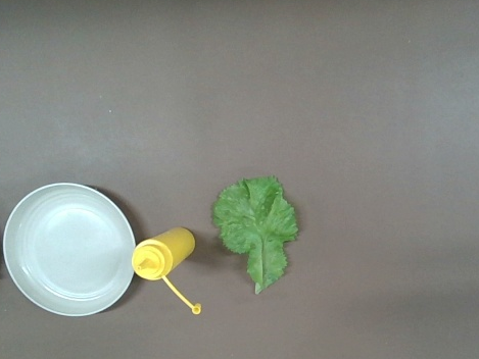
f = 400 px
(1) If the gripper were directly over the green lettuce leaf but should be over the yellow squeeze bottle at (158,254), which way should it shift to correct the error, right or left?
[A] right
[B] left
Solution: B
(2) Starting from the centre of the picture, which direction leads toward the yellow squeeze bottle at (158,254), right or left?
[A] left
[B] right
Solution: A
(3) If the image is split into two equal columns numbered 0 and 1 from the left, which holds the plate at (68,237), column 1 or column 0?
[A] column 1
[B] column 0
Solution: B
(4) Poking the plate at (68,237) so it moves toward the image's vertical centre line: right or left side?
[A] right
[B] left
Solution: B
